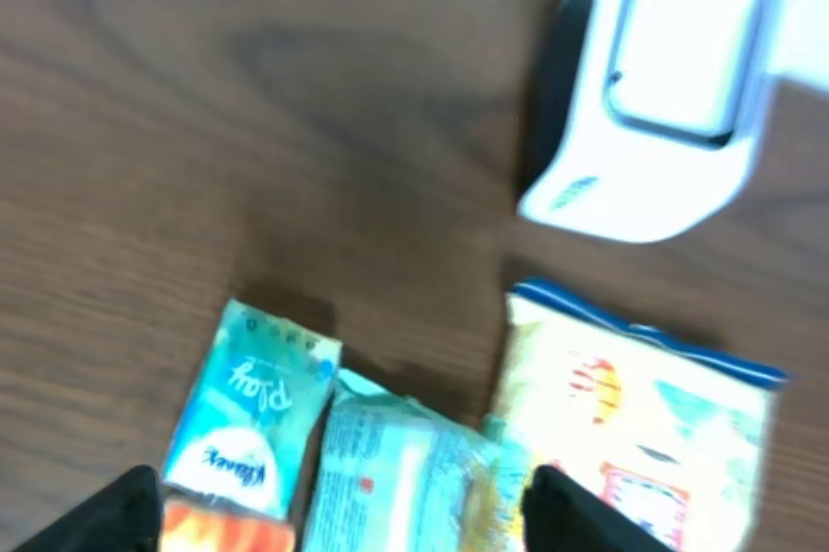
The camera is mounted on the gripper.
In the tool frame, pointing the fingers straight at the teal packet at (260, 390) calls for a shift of 3.0 cm to the left and 5.3 cm down.
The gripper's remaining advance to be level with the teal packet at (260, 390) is 10.8 cm.
